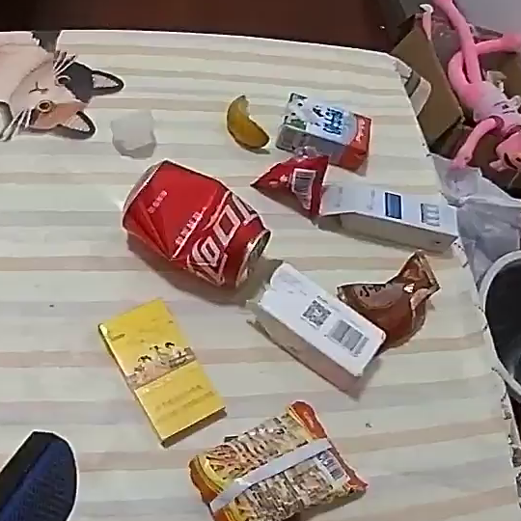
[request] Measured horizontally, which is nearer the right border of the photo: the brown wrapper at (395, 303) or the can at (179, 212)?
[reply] the brown wrapper
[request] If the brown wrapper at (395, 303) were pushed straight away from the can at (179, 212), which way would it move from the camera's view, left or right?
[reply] right
